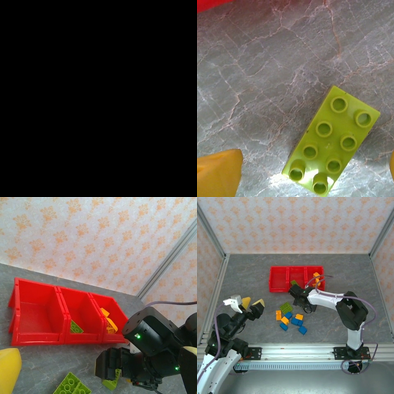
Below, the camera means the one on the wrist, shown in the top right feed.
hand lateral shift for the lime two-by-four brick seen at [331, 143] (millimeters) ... right 9
